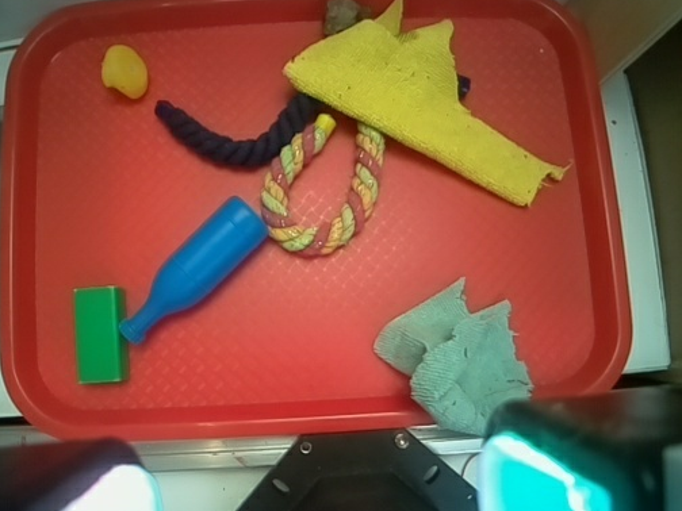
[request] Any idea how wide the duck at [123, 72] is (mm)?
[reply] 30 mm.
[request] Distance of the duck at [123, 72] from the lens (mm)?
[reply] 285 mm.
